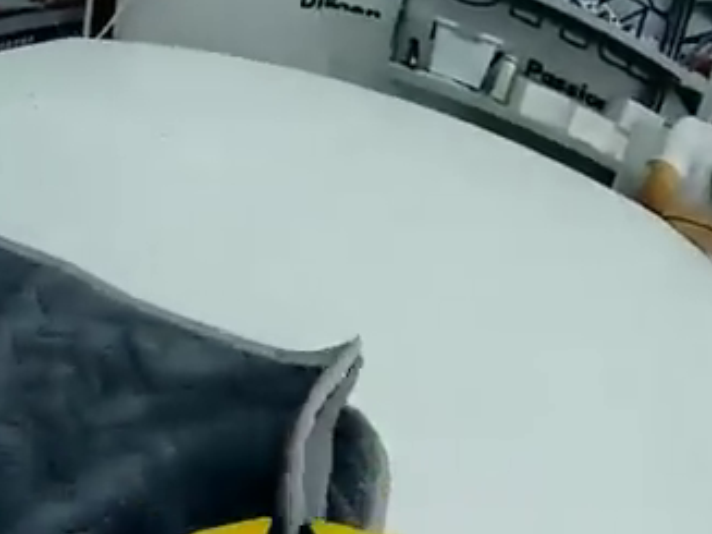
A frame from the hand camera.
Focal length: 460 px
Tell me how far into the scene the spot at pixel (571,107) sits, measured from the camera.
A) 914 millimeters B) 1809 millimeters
B
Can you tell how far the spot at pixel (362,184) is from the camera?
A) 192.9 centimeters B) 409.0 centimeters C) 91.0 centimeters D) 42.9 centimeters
D
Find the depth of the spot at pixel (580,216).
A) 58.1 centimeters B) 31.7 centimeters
A
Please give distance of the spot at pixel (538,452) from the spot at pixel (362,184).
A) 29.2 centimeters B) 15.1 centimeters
A
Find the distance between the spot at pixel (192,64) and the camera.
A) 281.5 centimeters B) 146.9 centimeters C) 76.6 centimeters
C
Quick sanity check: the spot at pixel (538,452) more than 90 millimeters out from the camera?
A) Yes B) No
A
